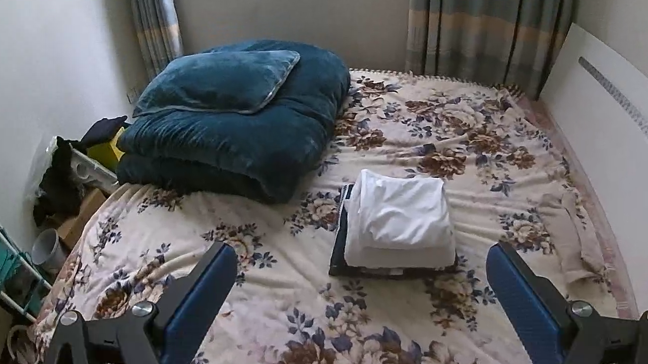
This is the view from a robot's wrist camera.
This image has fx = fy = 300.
The pillow at (215, 81) reaches the light garment at (397, 220) after moving, by the camera's directions, 57.8 centimetres right, 39.6 centimetres down and 29.7 centimetres back.
Relative to the pillow at (215, 81), the white headboard at (590, 101) is on the right in the image.
Pushing the white headboard at (590, 101) to the light garment at (397, 220) moves it, in depth from the camera, closer
Along the image's vertical axis, the white headboard at (590, 101) is displaced from the light garment at (397, 220) in this direction: up.
